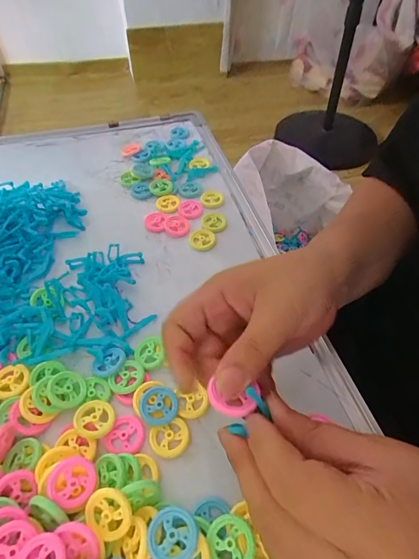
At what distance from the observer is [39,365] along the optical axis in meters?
0.291

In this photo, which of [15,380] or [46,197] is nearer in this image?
[15,380]

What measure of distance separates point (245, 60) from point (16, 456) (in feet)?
6.869

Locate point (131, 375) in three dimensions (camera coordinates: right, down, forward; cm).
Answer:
(-6.4, 7.9, 29.4)

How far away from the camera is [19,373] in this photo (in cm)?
29.5

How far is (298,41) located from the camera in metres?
2.032

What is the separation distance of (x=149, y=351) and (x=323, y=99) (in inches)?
68.73

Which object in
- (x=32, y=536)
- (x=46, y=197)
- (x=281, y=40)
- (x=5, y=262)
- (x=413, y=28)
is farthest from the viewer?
(x=281, y=40)

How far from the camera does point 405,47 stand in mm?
1688

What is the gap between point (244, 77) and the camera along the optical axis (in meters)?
1.915

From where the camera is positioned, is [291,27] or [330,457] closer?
[330,457]

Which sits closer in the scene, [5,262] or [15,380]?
[15,380]

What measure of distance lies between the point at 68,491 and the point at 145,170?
381 mm

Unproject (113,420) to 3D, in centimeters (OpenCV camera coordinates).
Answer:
(-7.3, 10.7, 27.1)

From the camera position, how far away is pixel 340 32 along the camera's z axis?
5.239 feet

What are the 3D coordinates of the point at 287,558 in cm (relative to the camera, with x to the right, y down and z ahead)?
(3.3, 12.0, 15.3)

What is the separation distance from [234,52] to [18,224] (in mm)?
1808

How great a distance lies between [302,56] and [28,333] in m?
1.981

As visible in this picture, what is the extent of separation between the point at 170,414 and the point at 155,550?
0.281 ft

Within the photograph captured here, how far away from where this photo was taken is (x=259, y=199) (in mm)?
670

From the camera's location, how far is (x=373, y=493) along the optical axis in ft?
0.476

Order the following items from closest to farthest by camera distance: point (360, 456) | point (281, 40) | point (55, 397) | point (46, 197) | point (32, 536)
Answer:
1. point (360, 456)
2. point (32, 536)
3. point (55, 397)
4. point (46, 197)
5. point (281, 40)

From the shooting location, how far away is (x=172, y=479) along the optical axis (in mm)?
259
